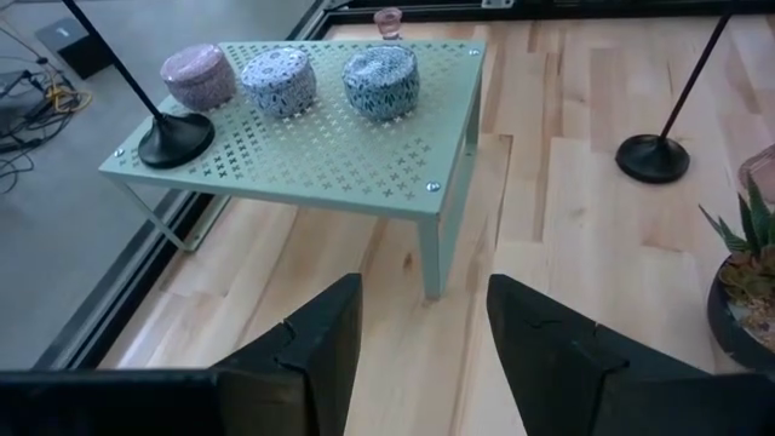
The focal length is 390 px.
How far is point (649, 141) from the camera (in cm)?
41.9
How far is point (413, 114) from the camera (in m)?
0.32
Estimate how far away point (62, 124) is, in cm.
236.6
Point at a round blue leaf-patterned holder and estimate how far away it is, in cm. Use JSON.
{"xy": [380, 76], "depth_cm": 29.6}
